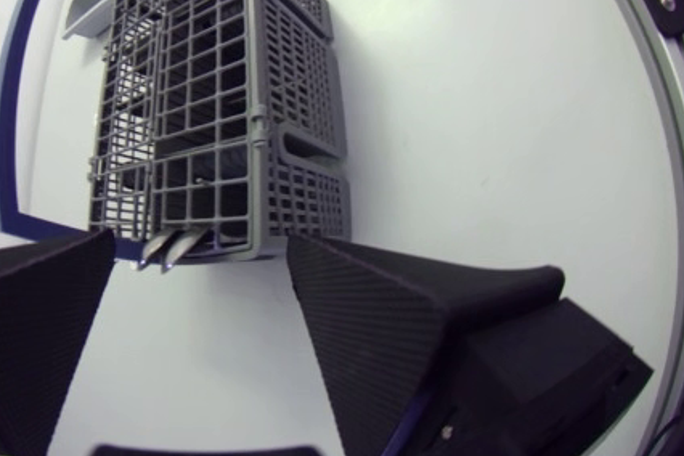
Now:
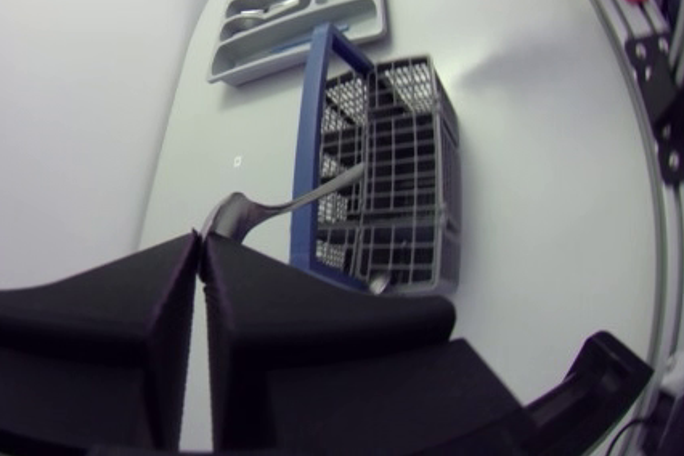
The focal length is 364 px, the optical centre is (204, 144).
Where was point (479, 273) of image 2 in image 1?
[387, 216]
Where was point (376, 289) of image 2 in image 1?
[170, 257]
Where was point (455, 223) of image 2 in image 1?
[324, 146]
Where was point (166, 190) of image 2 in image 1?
[41, 166]
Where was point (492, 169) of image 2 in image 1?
[384, 61]
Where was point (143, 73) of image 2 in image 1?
hidden
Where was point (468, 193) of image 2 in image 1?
[352, 100]
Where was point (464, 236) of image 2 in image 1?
[356, 163]
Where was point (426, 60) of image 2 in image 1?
out of view
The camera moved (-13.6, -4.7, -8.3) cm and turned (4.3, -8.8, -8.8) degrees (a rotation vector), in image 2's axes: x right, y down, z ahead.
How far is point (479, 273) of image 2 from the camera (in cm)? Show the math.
Match in image 1: (387, 216)
Lens distortion: too large to triangulate
Estimated depth ≈ 27.6 cm
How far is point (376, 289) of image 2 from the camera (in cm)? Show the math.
Match in image 1: (170, 257)
Lens distortion: too large to triangulate
Estimated depth ≈ 24.8 cm
